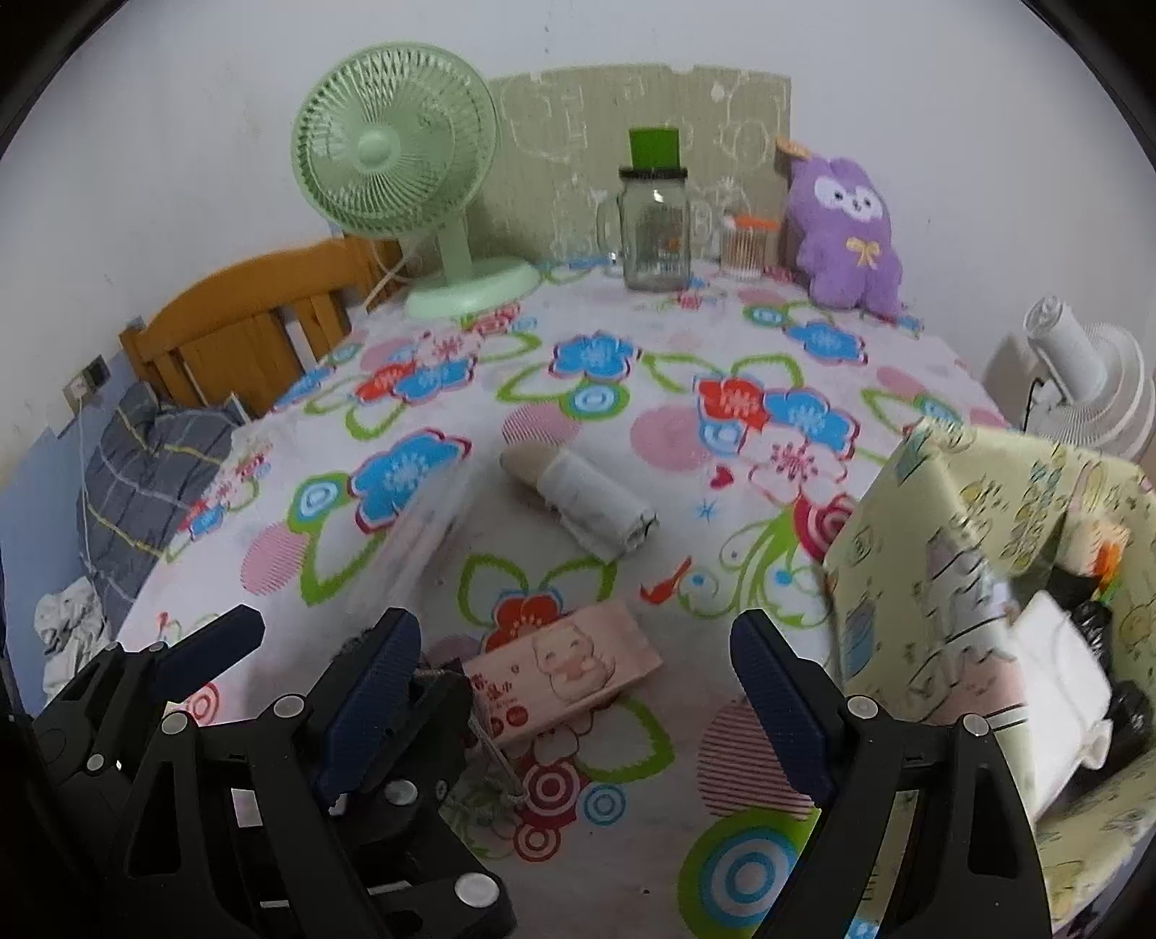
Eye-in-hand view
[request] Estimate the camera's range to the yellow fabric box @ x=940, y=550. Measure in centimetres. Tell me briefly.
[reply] The camera is separated from the yellow fabric box @ x=940, y=550 by 9cm.
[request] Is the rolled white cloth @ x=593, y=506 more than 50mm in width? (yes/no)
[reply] No
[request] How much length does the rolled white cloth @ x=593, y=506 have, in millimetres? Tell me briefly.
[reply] The estimate for the length of the rolled white cloth @ x=593, y=506 is 61mm.
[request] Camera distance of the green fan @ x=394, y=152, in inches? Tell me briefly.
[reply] The range from the camera to the green fan @ x=394, y=152 is 11in.
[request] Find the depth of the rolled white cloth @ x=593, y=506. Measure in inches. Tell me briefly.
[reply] From where the picture was taken, the rolled white cloth @ x=593, y=506 is about 8in away.
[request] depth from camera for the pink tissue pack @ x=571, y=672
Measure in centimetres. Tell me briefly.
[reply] From the viewpoint of this photo, the pink tissue pack @ x=571, y=672 is 16cm away.
